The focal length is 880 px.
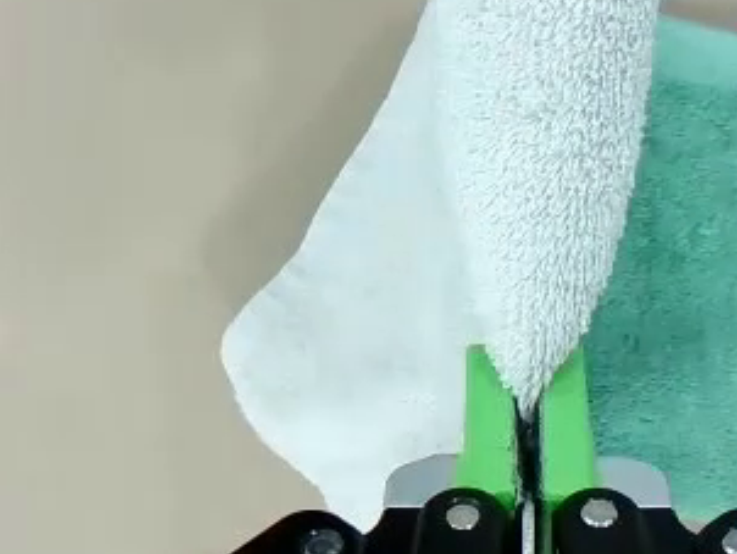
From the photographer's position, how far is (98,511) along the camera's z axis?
384 mm

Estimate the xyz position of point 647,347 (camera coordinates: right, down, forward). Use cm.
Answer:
(9.7, 2.6, 29.8)

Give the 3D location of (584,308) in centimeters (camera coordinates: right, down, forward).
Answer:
(3.3, 0.5, 13.5)

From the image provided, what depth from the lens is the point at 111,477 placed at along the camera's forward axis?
380 millimetres

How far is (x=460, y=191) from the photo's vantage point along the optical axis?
0.136 metres

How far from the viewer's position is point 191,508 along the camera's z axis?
14.67 inches

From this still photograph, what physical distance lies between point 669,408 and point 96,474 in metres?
0.247

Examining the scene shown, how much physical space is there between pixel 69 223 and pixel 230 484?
130mm

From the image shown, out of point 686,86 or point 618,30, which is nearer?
point 618,30

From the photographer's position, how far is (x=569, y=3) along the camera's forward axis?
0.121 metres

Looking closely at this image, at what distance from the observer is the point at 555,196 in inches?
5.10

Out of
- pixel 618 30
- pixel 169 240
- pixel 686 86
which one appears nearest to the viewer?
pixel 618 30

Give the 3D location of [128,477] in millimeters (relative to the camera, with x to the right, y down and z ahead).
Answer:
(-108, 89, 378)

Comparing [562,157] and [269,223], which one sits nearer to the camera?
[562,157]

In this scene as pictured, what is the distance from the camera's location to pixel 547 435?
122 mm

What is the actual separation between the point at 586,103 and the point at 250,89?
0.785 feet

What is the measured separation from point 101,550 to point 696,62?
328 mm

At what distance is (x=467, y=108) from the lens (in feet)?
0.431

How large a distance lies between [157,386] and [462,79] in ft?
0.890

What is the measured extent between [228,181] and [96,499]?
0.158 metres

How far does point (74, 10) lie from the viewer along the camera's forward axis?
360 mm

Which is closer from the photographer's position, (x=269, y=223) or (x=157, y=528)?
(x=269, y=223)

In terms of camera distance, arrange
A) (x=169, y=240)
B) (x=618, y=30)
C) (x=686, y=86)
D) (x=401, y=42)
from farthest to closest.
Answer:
(x=169, y=240) > (x=401, y=42) > (x=686, y=86) > (x=618, y=30)
